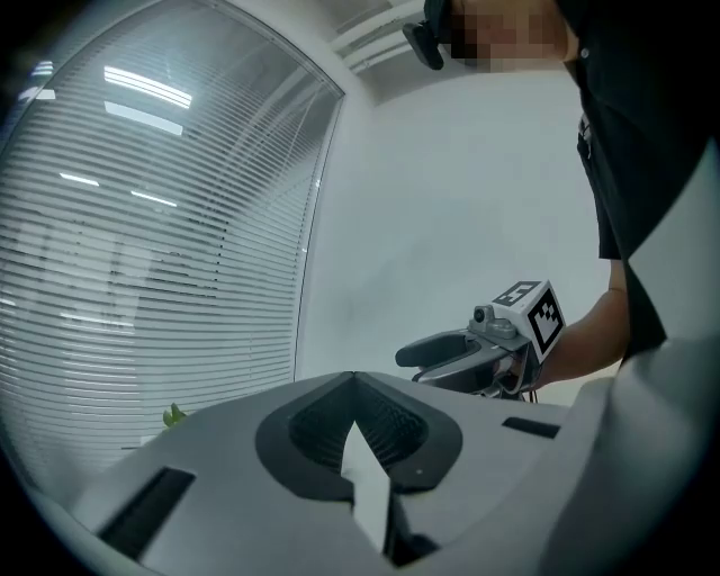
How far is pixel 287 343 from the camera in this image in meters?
0.580

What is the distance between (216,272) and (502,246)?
86.8cm

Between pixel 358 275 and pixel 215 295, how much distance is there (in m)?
0.463

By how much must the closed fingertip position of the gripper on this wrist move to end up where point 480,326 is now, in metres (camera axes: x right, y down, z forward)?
(0.144, -0.005, 0.075)

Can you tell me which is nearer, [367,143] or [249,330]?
[249,330]

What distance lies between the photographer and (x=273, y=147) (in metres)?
0.472

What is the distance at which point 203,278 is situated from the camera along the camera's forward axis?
0.355 metres

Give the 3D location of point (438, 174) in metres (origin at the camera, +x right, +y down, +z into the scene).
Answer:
(0.309, -0.450, 0.565)

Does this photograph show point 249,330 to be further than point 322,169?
No

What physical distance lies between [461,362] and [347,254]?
1.874 feet

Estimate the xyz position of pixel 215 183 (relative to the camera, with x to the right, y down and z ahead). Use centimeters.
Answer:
(-41.0, -29.7, 34.8)

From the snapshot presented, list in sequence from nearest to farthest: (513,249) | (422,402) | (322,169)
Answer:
(422,402) → (513,249) → (322,169)

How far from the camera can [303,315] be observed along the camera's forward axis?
0.623 meters

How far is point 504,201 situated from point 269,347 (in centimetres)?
97.6

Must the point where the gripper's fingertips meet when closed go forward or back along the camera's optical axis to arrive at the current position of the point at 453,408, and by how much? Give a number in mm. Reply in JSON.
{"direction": "back", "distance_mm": 56}

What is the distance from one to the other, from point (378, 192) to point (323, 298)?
0.488 m

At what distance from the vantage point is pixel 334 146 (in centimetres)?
68.2

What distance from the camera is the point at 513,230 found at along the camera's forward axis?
0.445 metres

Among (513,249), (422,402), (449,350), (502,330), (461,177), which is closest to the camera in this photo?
(422,402)

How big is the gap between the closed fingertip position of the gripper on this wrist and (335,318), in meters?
0.525

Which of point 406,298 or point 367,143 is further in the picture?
point 367,143

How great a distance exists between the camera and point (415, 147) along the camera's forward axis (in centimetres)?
62.5

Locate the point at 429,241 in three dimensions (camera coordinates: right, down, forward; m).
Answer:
(0.235, -0.160, 0.544)

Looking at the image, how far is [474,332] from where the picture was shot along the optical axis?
0.642ft

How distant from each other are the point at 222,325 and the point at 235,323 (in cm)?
4.1

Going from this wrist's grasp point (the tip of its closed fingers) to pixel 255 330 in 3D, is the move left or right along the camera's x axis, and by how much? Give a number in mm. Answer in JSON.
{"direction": "left", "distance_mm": 341}

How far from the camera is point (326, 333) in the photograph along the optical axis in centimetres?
62.3
